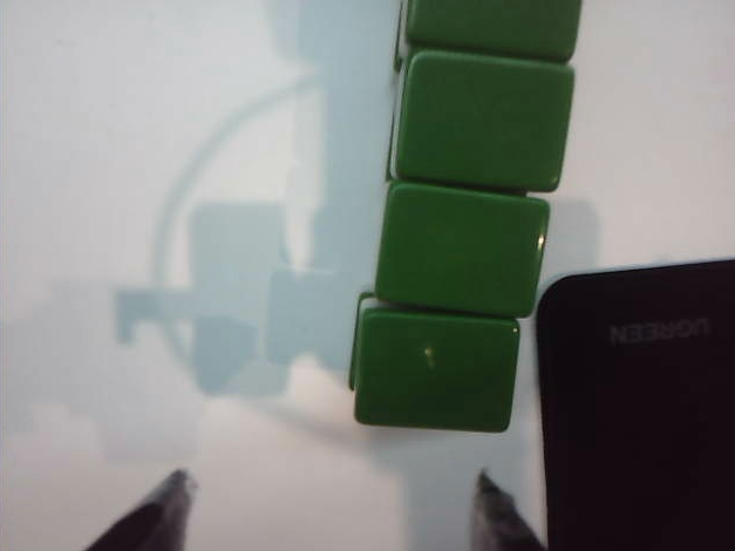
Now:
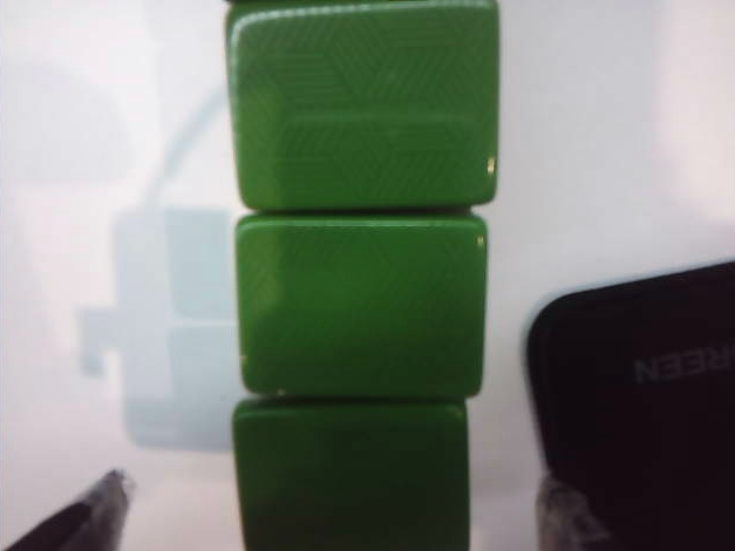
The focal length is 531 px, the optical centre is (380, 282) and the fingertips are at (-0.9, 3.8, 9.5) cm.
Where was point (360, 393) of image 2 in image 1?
[455, 307]
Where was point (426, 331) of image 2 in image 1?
[504, 269]
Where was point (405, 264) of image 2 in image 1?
[498, 224]
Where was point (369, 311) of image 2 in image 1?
[471, 252]
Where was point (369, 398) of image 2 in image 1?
[459, 312]
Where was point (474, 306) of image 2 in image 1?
[536, 257]
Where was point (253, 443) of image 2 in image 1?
[377, 336]
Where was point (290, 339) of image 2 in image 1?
[415, 265]
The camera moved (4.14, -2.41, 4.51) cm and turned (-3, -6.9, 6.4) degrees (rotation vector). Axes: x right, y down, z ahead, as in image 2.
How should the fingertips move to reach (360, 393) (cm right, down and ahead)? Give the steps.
Match in image 1: (455, 307)
Lens distortion: small
Without the rotation = (455, 307) rotated by (3, 6.9, -6.4) degrees = (522, 267)
Shift in x = 522 − 360 = 162 px
Pixels from centre = 522 − 380 = 142 px
Depth = (focal length × move right − pixels from centre × move ahead) ÷ shift = (531 × 4.14 − 142 × 4.51) ÷ 162 = (2198.34 − 640.42) ÷ 162 = 1557.92 ÷ 162 = 9.6 cm
Right of the camera = (x − centre x) × depth ÷ focal length = (360 − 380) × 9.6 ÷ 531 = -0.4 cm
Down from the camera = (y − centre y) × depth ÷ focal length = (393 − 282) × 9.6 ÷ 531 = 2.0 cm
From the fingertips = (right, down, depth) − fingertips = (-0.4, 2.0, 9.6) − (-0.9, 3.8, 9.5) = (0.5, -1.8, 0.1) cm
Between the fingers? maybe
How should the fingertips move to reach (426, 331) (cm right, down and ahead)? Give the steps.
Match in image 1: (504, 269)
Lens distortion: small
Without the rotation = (504, 269) rotated by (3, 6.9, -6.4) degrees = (570, 222)
Shift in x = 570 − 426 = 144 px
Pixels from centre = 570 − 380 = 190 px
Depth = (focal length × move right − pixels from centre × move ahead) ÷ shift = (531 × 4.14 − 190 × 4.51) ÷ 144 = (2198.34 − 856.9) ÷ 144 = 1341.44 ÷ 144 = 9.3 cm
Right of the camera = (x − centre x) × depth ÷ focal length = (426 − 380) × 9.3 ÷ 531 = 0.8 cm
Down from the camera = (y − centre y) × depth ÷ focal length = (331 − 282) × 9.3 ÷ 531 = 0.9 cm
From the fingertips = (right, down, depth) − fingertips = (0.8, 0.9, 9.3) − (-0.9, 3.8, 9.5) = (1.7, -2.9, -0.2) cm
Between the fingers? no
